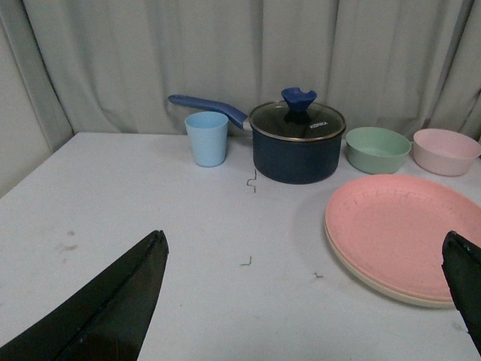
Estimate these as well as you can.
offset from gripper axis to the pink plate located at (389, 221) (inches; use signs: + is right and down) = [+6.6, +9.8]
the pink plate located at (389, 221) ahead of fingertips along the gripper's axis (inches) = 11.9
